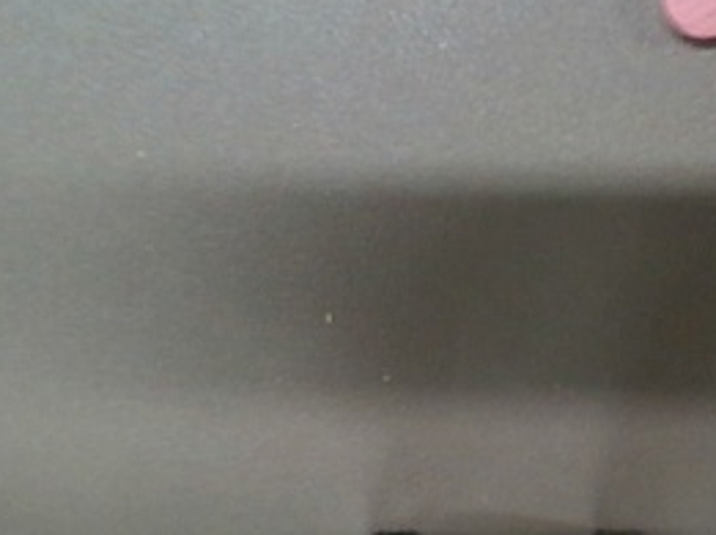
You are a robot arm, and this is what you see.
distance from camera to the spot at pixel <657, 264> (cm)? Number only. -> 14.7
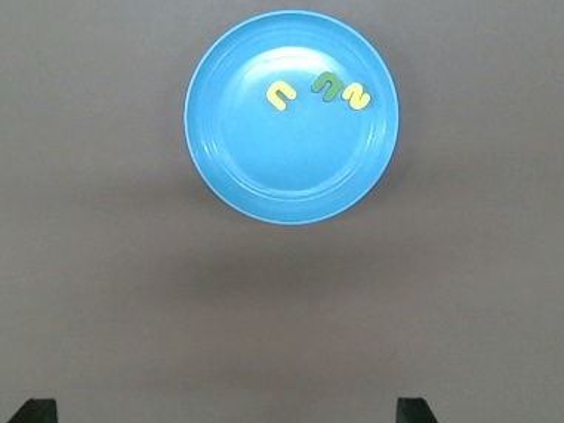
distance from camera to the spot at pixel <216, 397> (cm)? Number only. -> 62.9
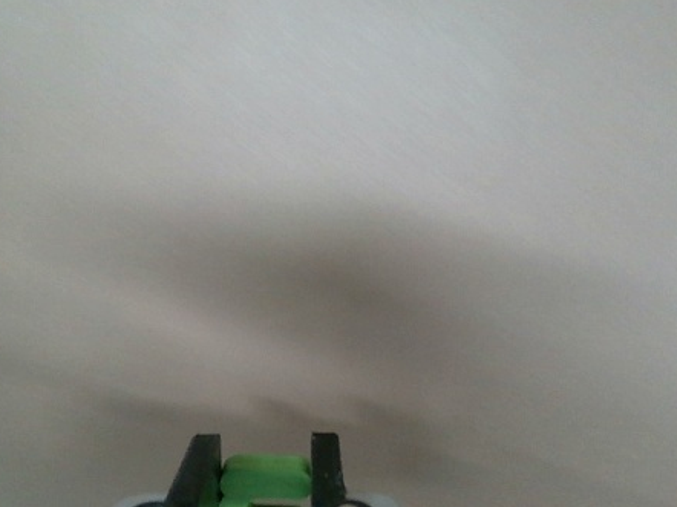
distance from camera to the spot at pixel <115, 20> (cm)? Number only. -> 19.3
